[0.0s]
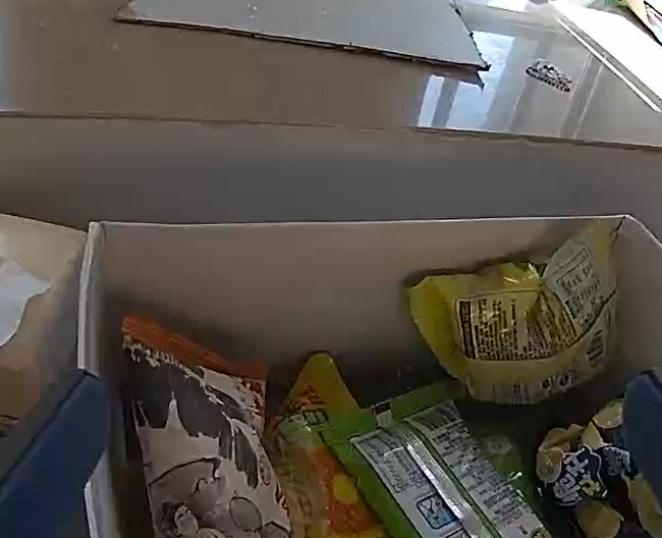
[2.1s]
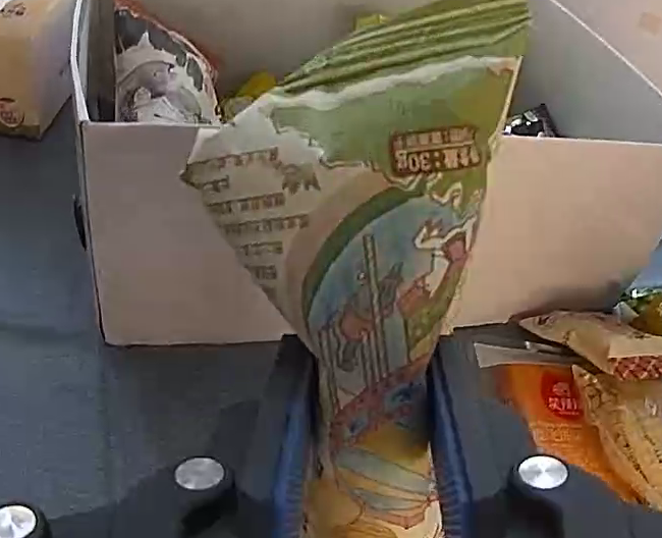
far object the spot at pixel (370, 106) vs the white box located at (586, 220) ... the white box located at (586, 220)
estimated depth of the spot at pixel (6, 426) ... 232 mm
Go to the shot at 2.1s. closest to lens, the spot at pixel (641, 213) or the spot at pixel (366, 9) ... the spot at pixel (641, 213)
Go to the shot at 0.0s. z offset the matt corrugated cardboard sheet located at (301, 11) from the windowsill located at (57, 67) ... 109 mm
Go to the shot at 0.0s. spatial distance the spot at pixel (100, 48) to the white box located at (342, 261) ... 228 mm
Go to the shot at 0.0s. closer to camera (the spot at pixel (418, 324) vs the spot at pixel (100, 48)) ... the spot at pixel (418, 324)
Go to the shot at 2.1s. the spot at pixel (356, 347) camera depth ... 104 mm
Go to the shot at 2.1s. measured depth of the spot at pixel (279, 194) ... 99 mm
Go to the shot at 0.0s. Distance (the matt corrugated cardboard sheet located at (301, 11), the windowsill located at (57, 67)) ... 201 mm
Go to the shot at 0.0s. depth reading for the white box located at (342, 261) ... 297 mm
